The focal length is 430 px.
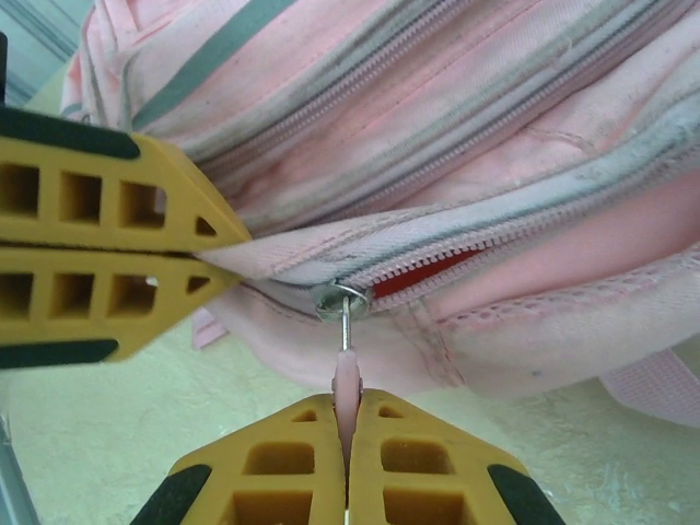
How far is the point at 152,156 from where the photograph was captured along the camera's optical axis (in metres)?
0.095

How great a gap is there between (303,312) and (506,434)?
12.4 centimetres

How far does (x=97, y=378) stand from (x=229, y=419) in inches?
4.32

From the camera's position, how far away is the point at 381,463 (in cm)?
6.5

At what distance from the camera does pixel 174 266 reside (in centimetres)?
10.3

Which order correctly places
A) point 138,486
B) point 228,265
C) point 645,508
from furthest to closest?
point 138,486 → point 645,508 → point 228,265

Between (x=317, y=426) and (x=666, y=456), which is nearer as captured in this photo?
(x=317, y=426)

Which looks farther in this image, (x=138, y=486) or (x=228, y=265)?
(x=138, y=486)

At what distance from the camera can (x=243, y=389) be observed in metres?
0.241

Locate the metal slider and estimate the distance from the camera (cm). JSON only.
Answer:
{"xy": [342, 298], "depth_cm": 9.1}

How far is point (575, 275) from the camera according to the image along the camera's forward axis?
0.330 feet

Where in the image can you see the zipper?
[427, 273]

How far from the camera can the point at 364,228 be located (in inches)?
3.55

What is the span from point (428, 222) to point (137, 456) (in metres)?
0.244

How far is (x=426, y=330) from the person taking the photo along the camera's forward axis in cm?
11.0

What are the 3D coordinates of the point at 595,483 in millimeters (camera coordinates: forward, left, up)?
(168, -98, -88)

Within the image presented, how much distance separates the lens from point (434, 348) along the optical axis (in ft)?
0.371

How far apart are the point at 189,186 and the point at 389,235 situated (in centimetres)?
4.8

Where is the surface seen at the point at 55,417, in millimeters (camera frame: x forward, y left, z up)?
(283, 193, -104)
